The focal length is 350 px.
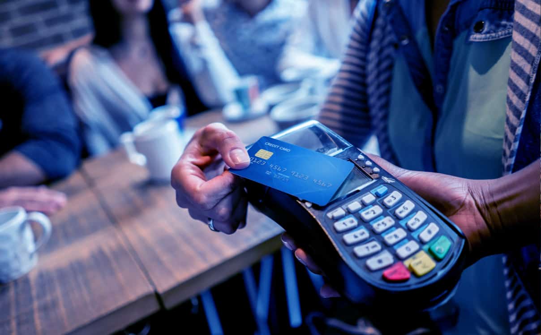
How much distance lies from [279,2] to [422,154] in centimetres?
116

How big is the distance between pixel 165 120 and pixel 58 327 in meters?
0.49

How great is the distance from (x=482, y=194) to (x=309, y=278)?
618 mm

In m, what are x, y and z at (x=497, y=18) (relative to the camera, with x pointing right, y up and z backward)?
(0.25, 0.16, -0.39)

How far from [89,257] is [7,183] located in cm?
43

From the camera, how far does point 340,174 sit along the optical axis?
13.7 inches

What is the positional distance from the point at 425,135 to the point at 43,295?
0.58m

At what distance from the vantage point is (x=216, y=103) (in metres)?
1.13

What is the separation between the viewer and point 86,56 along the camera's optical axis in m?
1.37

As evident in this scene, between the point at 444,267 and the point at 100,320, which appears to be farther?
the point at 100,320

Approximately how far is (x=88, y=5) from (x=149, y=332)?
1.30 meters

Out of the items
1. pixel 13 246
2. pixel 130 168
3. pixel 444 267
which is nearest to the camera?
pixel 444 267

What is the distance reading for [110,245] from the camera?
23.1 inches

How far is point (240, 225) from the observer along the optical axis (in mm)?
484

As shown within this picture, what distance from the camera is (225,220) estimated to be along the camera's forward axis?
16.8 inches

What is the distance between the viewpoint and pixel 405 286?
0.90 ft

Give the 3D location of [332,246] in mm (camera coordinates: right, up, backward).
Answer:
(53, -68, -300)

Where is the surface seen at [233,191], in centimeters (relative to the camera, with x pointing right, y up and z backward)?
(-4, -3, -40)

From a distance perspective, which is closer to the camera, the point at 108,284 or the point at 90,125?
the point at 108,284

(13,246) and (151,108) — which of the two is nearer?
(13,246)

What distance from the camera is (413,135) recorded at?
506 millimetres

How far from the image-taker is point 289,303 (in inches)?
36.4

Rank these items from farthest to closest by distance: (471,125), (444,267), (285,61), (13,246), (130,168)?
(285,61)
(130,168)
(13,246)
(471,125)
(444,267)
